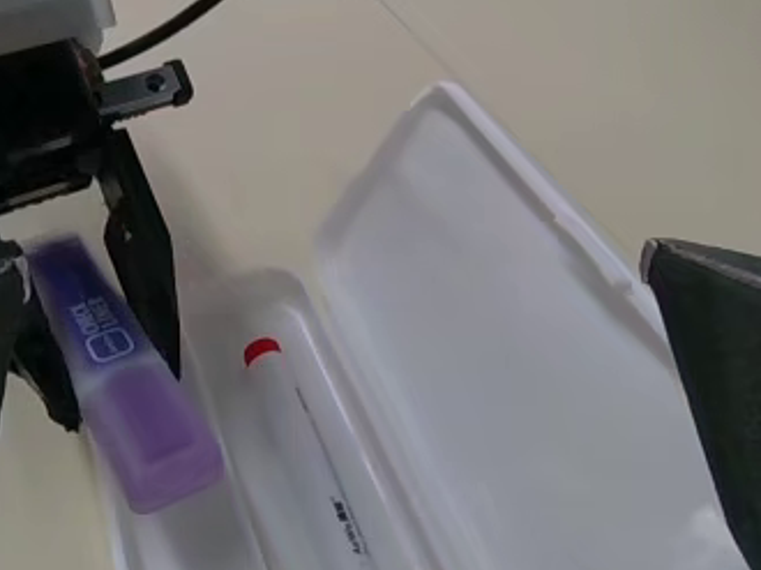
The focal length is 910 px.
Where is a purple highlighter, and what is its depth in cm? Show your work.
Location: (157, 444)
Edges: (76, 391), (155, 348)
Apparent size = sqrt((155 - 76)**2 + (391 - 348)**2) = 90 px
True size ~ 2.5 cm
Depth = focal length * true size / apparent size = 910 * 2.5 / 90 = 25.3 cm
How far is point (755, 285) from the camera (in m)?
0.082
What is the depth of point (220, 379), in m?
0.322
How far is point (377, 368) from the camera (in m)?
0.320
